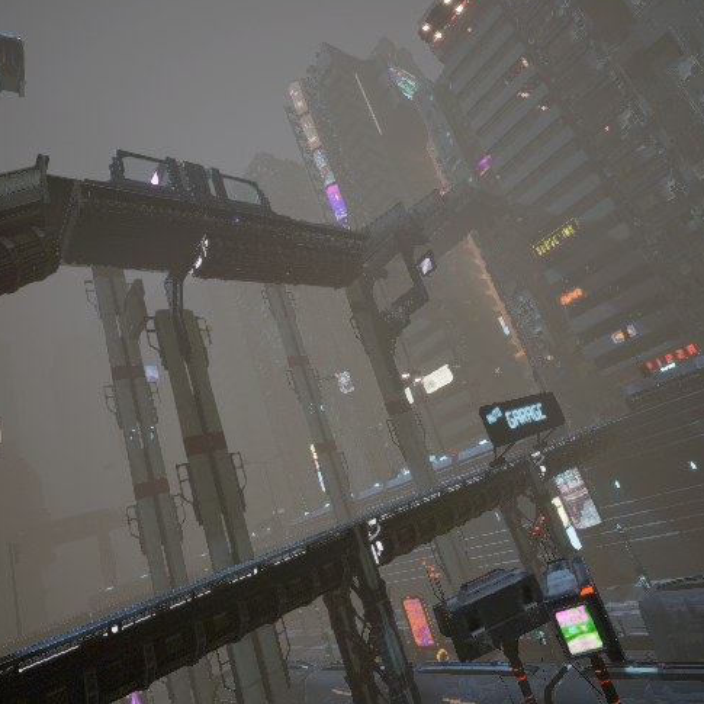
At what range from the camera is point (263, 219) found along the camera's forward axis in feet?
93.0

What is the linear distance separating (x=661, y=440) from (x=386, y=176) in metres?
54.2

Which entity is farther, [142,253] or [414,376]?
[414,376]

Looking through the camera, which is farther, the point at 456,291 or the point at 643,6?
the point at 456,291

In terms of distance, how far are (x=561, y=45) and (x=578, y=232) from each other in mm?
21596

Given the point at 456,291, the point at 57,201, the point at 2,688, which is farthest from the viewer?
the point at 456,291

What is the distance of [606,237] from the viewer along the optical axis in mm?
43827

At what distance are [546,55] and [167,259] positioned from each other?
48.5m

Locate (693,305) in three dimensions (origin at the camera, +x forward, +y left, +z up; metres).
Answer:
(39.43, -30.69, 4.17)

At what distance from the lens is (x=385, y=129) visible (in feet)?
243

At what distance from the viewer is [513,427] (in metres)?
22.9

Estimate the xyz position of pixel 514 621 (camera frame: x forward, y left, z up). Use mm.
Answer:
(12091, -4390, -7245)

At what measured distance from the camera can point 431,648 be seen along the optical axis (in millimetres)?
34135

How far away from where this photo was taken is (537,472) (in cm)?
2728

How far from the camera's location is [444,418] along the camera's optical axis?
6426 cm

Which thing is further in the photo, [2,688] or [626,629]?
[626,629]

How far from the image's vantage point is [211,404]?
28.0 meters

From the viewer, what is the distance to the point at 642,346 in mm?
42027

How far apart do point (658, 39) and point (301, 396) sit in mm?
48269

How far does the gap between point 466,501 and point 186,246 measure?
67.5 feet

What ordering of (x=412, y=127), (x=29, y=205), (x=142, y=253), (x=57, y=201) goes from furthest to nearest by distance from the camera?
(x=412, y=127)
(x=142, y=253)
(x=57, y=201)
(x=29, y=205)

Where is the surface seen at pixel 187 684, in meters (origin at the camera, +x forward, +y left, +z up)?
(30.14, 10.25, -21.04)

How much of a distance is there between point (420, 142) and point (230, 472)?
6900 cm
